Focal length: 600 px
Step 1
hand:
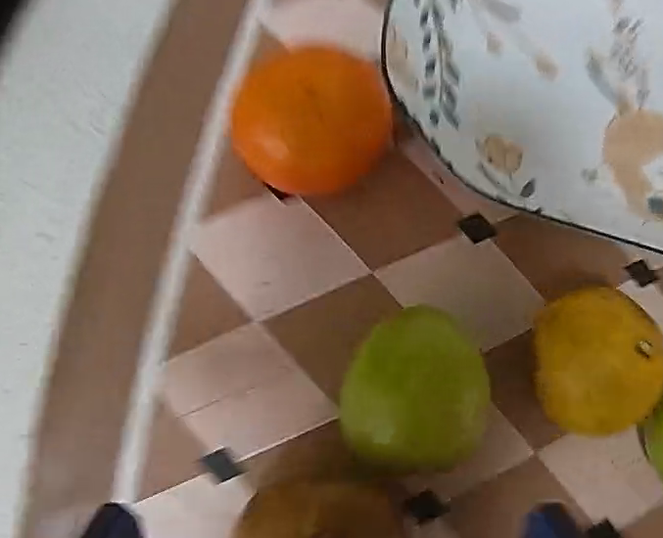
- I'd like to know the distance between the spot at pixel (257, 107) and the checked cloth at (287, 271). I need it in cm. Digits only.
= 6.8
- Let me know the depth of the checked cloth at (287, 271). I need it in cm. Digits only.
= 24.5
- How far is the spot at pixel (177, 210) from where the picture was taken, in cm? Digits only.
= 25.1
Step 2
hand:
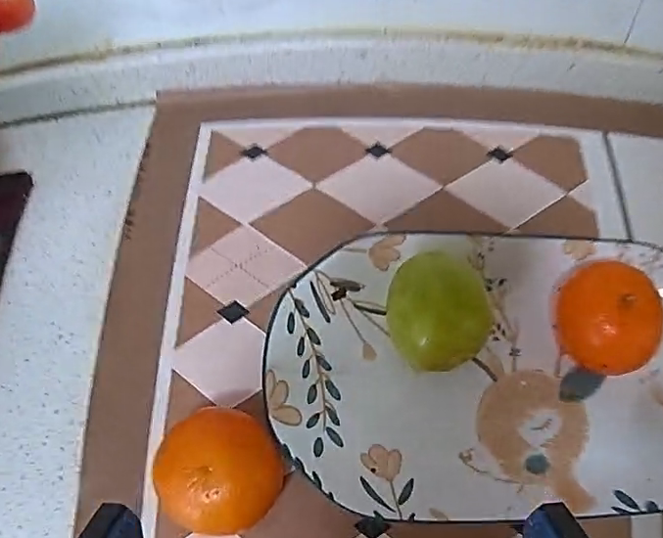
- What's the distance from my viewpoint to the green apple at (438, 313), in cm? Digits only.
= 28.2
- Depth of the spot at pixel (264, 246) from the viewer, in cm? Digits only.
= 36.8
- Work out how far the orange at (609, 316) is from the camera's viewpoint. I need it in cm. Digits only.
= 27.8
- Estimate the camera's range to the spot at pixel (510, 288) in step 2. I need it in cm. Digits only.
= 33.4
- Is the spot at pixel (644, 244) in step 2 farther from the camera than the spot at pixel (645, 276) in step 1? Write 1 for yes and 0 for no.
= 1
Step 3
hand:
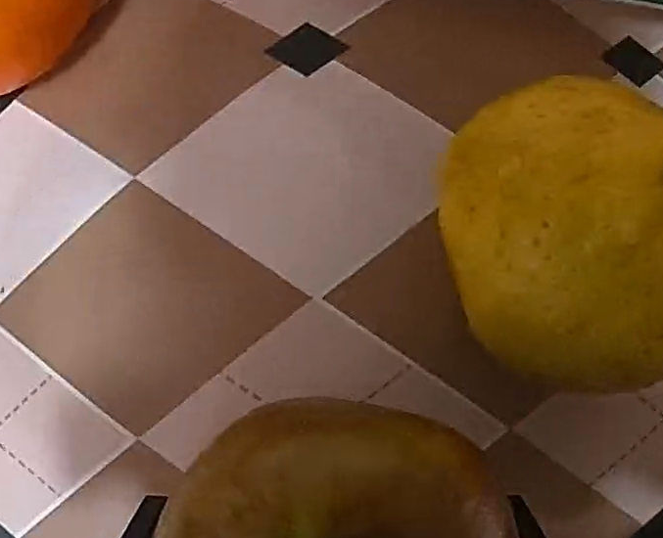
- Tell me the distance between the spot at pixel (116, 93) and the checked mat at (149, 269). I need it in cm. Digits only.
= 4.6
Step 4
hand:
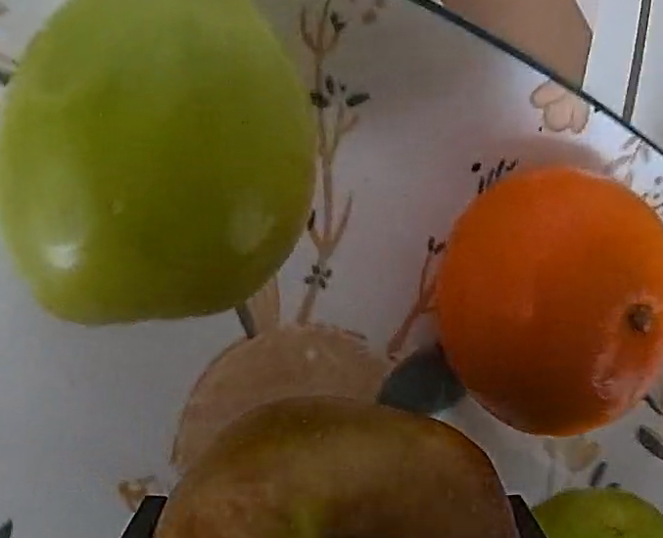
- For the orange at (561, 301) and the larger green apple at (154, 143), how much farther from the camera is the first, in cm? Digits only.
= 3.4
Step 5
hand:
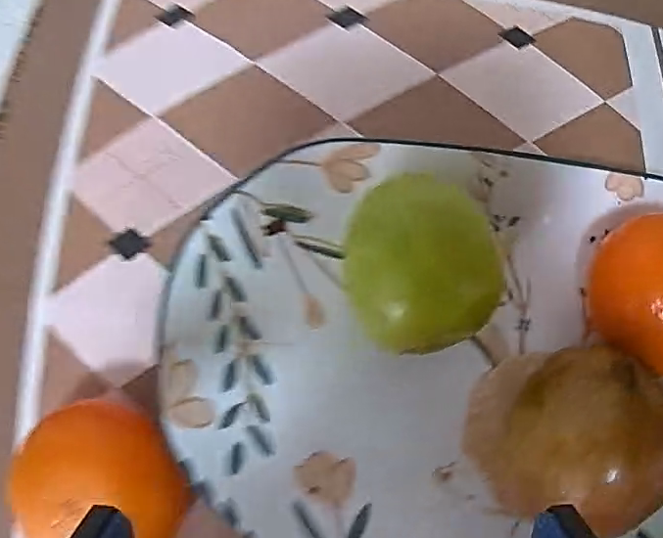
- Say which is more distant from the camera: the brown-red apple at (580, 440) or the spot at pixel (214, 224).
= spot at pixel (214, 224)
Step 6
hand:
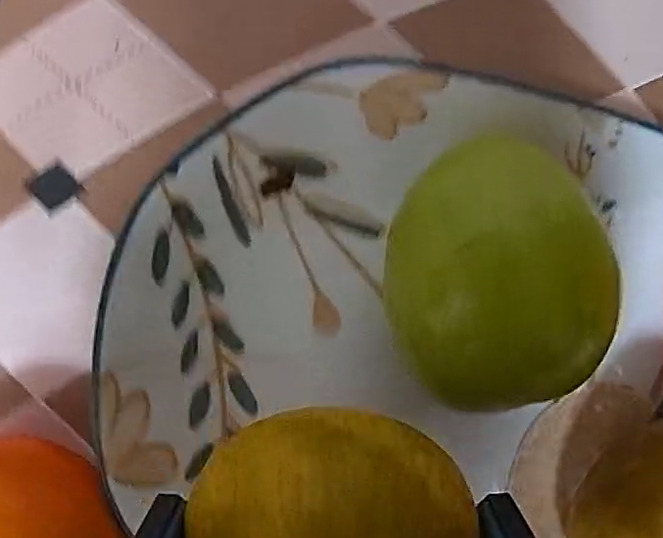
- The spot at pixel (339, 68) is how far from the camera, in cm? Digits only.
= 13.6
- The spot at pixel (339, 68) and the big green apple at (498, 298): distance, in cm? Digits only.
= 6.5
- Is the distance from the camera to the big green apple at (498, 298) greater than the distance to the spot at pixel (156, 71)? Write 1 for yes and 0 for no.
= 0
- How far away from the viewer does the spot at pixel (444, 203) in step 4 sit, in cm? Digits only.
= 14.6
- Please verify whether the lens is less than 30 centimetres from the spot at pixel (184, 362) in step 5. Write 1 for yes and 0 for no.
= 1
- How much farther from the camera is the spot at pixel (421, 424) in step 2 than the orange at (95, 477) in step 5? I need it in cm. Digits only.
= 13.3
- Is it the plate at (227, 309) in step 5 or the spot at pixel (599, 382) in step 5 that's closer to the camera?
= spot at pixel (599, 382) in step 5
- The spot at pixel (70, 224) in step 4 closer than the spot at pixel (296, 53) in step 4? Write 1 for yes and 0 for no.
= 1
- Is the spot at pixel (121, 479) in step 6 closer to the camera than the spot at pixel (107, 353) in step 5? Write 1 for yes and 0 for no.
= 1
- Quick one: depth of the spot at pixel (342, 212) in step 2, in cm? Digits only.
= 37.7
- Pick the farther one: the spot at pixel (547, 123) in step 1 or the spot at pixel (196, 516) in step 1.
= spot at pixel (547, 123) in step 1
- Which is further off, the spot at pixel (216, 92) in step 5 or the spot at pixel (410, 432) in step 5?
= spot at pixel (216, 92) in step 5
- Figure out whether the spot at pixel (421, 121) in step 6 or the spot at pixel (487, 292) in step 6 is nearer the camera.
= spot at pixel (487, 292) in step 6
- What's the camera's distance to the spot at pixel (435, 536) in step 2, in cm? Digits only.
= 28.2
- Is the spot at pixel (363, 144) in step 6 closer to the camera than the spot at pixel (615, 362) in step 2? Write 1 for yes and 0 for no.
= 1
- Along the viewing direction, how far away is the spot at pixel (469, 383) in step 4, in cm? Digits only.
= 12.5
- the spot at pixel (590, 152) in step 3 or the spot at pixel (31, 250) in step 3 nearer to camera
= spot at pixel (590, 152) in step 3
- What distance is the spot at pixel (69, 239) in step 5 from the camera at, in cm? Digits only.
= 24.0
